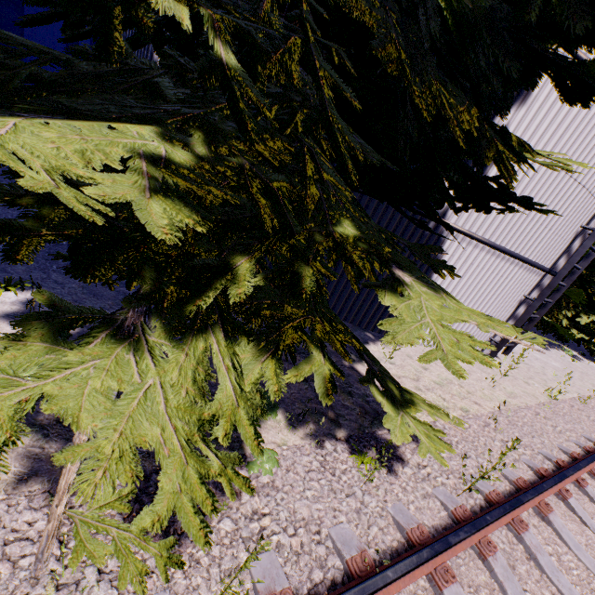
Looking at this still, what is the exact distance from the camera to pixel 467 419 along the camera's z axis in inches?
207

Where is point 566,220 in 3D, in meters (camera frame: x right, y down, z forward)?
(6.00, -1.71, 6.64)

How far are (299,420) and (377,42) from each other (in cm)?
387

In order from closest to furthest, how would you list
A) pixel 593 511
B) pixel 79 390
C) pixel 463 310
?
1. pixel 79 390
2. pixel 463 310
3. pixel 593 511

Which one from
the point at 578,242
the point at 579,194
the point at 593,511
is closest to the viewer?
the point at 593,511

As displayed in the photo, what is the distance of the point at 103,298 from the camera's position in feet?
14.0

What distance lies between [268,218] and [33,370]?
5.48 ft

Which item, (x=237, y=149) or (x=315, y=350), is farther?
(x=315, y=350)

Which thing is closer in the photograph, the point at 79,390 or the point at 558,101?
the point at 79,390

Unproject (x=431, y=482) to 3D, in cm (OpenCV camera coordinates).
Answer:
(161, 222, 357)

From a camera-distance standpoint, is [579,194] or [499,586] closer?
[499,586]

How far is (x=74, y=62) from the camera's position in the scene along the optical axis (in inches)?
122

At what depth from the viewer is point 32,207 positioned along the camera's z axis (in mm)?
2229

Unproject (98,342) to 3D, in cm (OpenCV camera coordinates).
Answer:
(-123, 28, 183)

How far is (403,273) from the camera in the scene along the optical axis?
2.60 metres

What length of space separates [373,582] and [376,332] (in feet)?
17.1

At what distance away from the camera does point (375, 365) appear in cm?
371

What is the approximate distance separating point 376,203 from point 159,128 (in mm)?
4390

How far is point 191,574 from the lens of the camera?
202 cm

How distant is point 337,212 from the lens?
308cm

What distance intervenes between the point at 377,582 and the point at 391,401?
1.57 meters

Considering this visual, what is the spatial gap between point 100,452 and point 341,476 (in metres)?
2.56

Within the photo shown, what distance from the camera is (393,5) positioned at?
2088 mm
